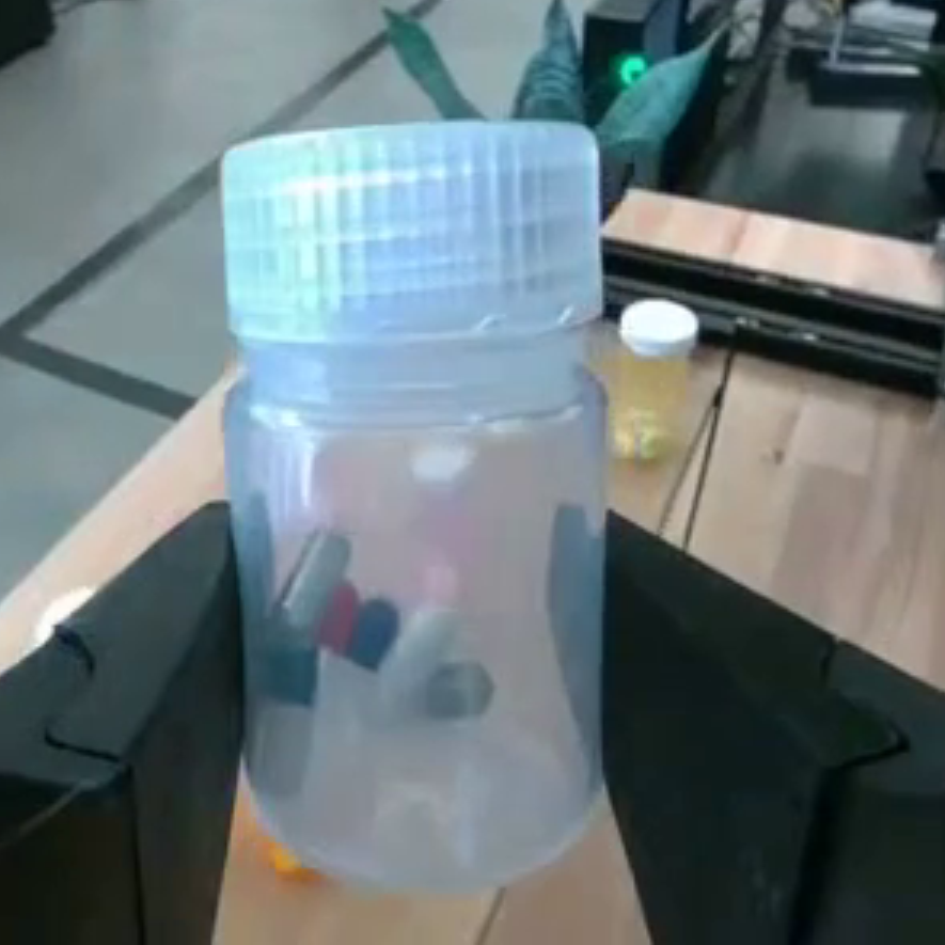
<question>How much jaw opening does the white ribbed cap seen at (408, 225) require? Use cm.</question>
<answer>Roughly 1.7 centimeters</answer>
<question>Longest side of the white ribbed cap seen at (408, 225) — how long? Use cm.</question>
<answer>Roughly 3.4 centimeters</answer>
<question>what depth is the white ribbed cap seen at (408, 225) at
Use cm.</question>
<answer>Roughly 8.6 centimeters</answer>
